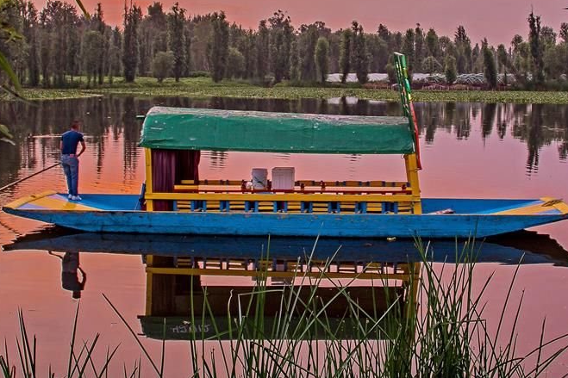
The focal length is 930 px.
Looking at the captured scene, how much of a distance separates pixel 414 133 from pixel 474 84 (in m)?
59.0

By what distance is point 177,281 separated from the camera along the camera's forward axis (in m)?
9.77

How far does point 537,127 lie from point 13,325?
91.4 feet

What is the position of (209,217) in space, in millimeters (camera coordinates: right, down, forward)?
(-879, 338, 11041)

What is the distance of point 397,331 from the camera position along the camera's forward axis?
3.36m

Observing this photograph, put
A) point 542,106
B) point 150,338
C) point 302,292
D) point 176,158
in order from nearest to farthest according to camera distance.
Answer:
point 150,338, point 302,292, point 176,158, point 542,106

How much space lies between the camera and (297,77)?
73.0 metres

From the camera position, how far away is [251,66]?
7278 centimetres

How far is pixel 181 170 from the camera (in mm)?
12447

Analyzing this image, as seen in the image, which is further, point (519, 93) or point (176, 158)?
point (519, 93)

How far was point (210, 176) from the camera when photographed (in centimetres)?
1836

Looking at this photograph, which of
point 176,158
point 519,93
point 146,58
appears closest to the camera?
point 176,158

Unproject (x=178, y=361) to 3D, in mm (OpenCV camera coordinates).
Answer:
(-778, 1276, 6870)

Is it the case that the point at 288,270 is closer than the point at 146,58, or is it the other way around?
the point at 288,270

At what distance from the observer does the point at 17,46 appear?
289cm

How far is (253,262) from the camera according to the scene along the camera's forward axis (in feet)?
35.2

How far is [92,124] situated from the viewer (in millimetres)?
30221

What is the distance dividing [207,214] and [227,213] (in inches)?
9.8

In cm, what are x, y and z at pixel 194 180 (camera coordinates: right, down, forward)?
(-116, -11, 1206)

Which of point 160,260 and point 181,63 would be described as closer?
point 160,260

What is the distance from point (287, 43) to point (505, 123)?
1543 inches

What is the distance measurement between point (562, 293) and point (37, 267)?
18.2 ft

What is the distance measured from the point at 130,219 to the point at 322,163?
10.9 metres
